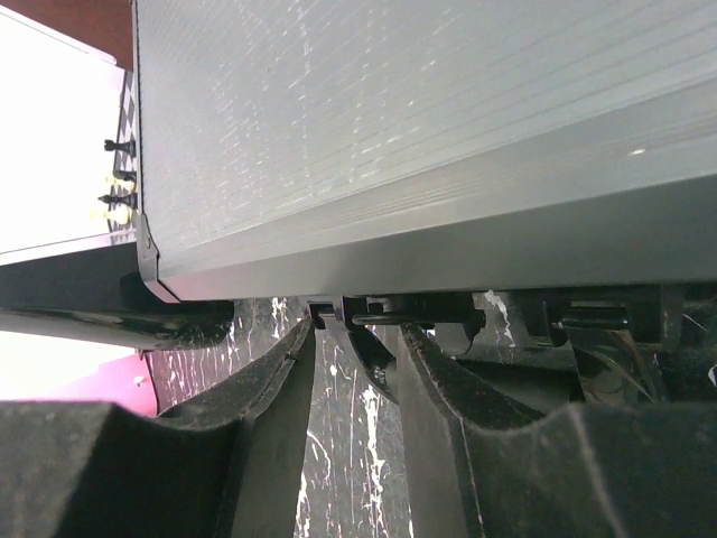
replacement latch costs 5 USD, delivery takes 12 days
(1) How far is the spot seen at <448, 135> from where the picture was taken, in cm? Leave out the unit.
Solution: 7.3
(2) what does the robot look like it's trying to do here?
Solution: It seems to be working a dark latch or strap-like part under the edge of a grey panel, maybe to open or close it.
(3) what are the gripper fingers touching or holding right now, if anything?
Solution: The fingertips are at a thin dark strap-like piece under the edge of the big grey panel, seemingly gripping or touching it.
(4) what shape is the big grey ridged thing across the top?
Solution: flat, straight-edged panel
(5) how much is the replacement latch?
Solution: 5 USD
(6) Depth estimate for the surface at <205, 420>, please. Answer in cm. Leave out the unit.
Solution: 6.6
